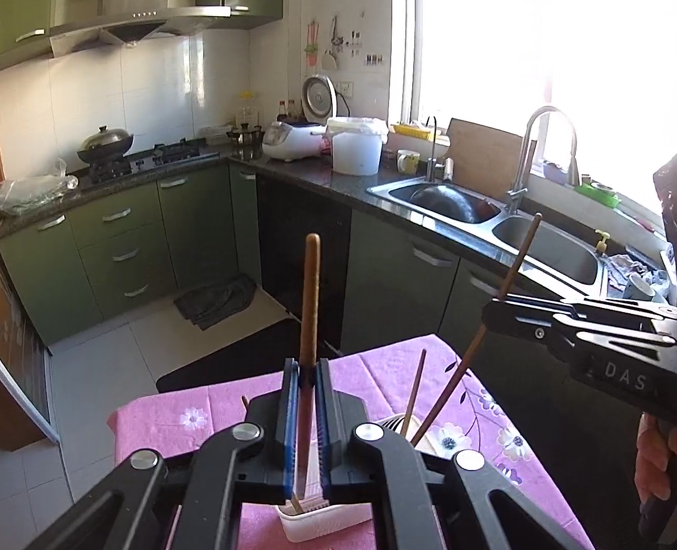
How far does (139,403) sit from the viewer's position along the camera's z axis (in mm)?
409

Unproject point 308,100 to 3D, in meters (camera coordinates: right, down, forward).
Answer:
(-0.133, -0.889, 1.472)

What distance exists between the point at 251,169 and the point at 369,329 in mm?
890

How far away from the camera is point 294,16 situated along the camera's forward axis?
146.5 cm

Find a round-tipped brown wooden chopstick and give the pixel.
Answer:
(310, 303)

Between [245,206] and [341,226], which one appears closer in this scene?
[341,226]

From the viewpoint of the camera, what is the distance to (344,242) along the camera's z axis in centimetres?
113.0

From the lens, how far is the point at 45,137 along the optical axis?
1.12 meters

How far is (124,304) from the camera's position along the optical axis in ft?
4.80

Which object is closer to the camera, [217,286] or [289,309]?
[289,309]

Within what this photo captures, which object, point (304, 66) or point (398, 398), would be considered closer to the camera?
point (398, 398)

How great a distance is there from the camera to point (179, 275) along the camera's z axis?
164.8 centimetres

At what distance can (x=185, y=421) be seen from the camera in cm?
40.0

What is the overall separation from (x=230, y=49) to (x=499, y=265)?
6.914ft

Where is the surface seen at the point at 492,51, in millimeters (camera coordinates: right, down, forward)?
(698, -970, 1046)

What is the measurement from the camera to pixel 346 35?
1359 millimetres

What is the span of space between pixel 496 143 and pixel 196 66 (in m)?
1.80

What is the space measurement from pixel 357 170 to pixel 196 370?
111.7 cm
